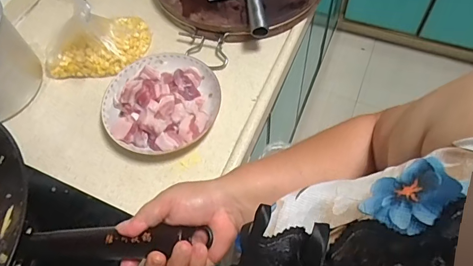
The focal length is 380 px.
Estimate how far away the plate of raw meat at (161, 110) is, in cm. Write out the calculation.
Edge pixels: (101, 104), (220, 104)
Physical span ≈ 20.5 cm
Apparent span = 220 − 101 = 119 px
Distance = focal length × physical span / apparent span = 380 × 20.5 / 119 = 65.5 cm
